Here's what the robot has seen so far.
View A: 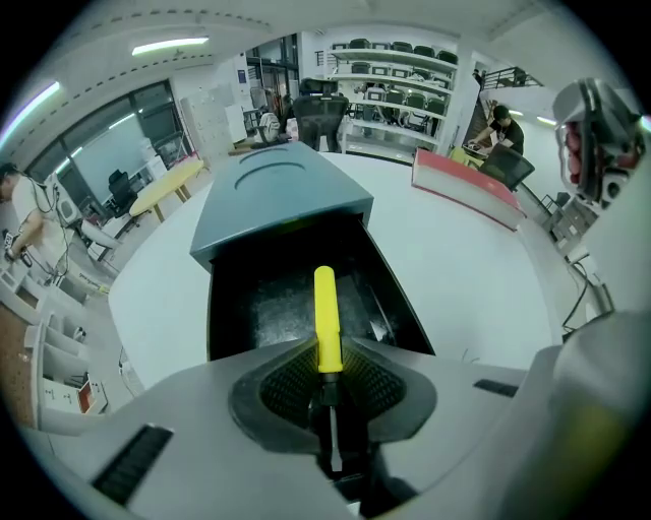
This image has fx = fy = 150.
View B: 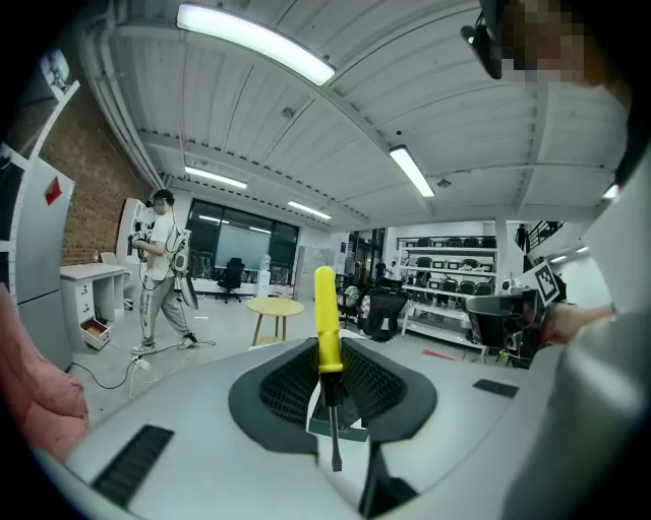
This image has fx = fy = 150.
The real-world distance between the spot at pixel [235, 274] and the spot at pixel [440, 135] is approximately five hundred two centimetres.
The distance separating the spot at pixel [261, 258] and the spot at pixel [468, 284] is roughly five hundred forty-five centimetres.
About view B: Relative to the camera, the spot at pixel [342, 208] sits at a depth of four hundred six centimetres.
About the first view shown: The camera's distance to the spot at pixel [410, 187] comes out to twenty-eight centimetres.
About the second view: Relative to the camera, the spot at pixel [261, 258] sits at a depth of four hundred eighty-one centimetres.
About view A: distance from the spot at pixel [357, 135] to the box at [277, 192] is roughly three hundred seventy-eight centimetres
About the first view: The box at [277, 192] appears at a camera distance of fourteen centimetres.
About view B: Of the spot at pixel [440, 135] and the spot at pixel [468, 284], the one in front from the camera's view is the spot at pixel [440, 135].
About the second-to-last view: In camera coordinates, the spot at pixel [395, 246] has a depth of nineteen centimetres.
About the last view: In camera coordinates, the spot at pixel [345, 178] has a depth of two hundred eighty-one centimetres.
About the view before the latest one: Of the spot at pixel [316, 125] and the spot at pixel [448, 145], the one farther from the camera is the spot at pixel [448, 145].
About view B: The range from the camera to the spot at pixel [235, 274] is three hundred eighty-three centimetres.
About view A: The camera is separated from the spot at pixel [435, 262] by seventeen centimetres.
